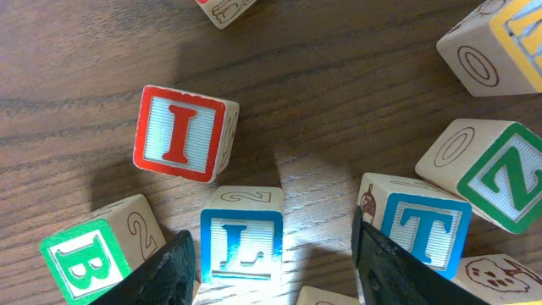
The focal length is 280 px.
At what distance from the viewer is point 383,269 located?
0.231 ft

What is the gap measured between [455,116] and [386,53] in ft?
0.135

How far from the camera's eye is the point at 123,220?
11.0 cm

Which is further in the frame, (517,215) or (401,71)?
(401,71)

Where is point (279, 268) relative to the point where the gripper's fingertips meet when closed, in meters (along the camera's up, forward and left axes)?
(-0.009, 0.007, -0.004)

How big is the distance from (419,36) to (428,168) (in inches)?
2.20

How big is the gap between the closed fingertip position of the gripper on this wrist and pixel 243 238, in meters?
0.010

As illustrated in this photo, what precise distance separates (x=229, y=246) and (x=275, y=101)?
6.4cm

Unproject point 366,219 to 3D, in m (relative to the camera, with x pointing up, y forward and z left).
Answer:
(-0.027, 0.111, -0.040)

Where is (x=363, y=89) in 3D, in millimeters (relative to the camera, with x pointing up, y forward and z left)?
(27, 120, -42)

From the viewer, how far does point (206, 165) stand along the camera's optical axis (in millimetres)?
96

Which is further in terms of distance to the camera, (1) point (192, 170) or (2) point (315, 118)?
(2) point (315, 118)

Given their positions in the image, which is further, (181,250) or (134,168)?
(134,168)

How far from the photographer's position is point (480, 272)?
0.117m

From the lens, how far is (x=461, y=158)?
9.9 cm

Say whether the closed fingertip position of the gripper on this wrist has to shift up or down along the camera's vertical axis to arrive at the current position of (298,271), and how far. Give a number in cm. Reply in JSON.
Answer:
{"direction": "down", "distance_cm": 2.4}

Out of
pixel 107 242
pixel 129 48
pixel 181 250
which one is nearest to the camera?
pixel 181 250

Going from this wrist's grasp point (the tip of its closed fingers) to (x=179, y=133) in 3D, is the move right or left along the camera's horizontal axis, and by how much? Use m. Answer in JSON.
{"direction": "left", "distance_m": 0.030}

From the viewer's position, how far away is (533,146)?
0.091 m

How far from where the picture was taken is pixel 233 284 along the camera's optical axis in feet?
0.339

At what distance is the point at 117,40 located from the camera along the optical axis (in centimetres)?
12.3

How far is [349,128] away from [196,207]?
80mm

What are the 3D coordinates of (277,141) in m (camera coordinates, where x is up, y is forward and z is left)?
(0.004, 0.125, -0.004)

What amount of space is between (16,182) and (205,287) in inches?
4.20

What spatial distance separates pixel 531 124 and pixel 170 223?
6.70 inches

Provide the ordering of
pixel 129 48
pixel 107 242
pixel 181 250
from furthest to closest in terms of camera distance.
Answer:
1. pixel 129 48
2. pixel 107 242
3. pixel 181 250

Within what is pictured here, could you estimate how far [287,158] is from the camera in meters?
0.126
